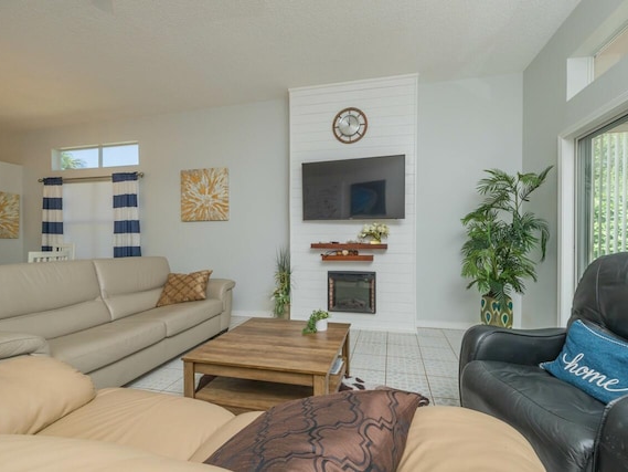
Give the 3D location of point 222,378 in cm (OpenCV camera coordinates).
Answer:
(-63, 99, 197)

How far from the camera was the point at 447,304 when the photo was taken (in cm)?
327

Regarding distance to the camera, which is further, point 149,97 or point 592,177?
point 149,97

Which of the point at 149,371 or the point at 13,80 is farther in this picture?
the point at 13,80

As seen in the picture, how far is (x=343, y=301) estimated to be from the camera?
3.38 meters

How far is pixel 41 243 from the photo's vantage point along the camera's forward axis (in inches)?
194

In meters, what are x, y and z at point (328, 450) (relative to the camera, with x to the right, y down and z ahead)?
(0.02, 0.31, 0.41)

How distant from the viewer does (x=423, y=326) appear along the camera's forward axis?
131 inches

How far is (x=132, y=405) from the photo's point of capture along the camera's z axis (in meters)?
1.08

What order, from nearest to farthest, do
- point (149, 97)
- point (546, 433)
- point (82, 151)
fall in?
point (546, 433) < point (149, 97) < point (82, 151)

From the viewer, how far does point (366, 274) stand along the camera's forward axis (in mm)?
3287

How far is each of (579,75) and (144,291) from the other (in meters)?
4.55

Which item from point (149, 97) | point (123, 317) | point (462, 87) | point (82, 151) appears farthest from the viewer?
point (82, 151)

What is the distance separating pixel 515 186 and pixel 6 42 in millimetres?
5237

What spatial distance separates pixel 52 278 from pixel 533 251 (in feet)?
14.5

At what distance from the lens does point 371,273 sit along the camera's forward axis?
328 cm

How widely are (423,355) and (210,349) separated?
1.87 metres

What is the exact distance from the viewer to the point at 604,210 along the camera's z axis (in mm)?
1993

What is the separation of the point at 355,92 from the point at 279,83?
3.06 feet

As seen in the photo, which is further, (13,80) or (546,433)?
(13,80)

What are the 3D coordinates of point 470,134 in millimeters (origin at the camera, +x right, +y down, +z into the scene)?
(1867, -1204, 3187)

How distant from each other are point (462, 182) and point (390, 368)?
2276mm

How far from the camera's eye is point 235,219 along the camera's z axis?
4044 mm
